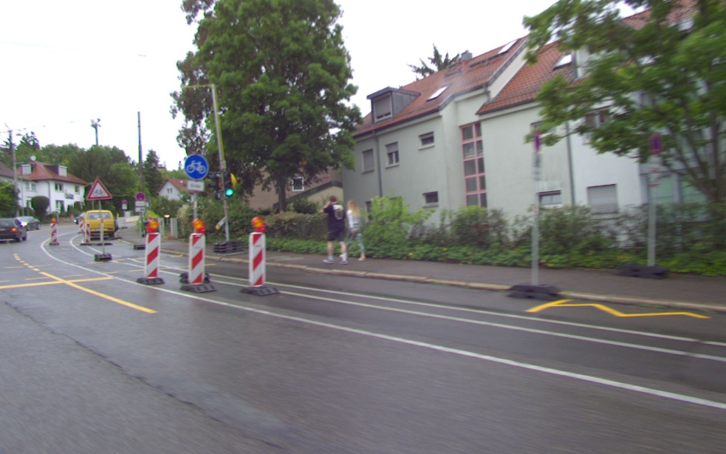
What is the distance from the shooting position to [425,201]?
22.9 metres

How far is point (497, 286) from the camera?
923cm

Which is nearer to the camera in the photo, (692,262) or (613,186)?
(692,262)

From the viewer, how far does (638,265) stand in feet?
30.8

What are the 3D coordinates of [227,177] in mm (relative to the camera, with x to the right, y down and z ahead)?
(-4894, -1771, 17684)

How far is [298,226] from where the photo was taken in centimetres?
1806

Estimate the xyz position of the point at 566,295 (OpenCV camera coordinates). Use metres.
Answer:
(3.46, 1.12, 8.25)

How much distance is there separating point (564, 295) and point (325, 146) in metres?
13.6

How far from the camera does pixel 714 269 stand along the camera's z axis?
8.93 meters

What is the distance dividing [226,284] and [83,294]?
2.88 m

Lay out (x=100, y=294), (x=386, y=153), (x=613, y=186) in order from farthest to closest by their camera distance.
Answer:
(x=386, y=153) > (x=613, y=186) > (x=100, y=294)

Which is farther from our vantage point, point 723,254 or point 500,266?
point 500,266

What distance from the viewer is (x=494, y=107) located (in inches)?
791

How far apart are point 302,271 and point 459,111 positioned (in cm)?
1228

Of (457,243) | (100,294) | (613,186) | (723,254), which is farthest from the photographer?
(613,186)

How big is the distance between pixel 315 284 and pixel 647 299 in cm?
638

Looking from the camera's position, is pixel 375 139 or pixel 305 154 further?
pixel 375 139

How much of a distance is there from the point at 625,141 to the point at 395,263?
6.31 m

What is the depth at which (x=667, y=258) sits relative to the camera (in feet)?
31.3

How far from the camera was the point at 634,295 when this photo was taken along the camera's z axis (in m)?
7.79

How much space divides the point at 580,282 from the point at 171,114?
22.0 metres

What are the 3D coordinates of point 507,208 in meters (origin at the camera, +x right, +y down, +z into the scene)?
(5.93, -0.75, 19.91)

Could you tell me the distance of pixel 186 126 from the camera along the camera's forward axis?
24.1 m
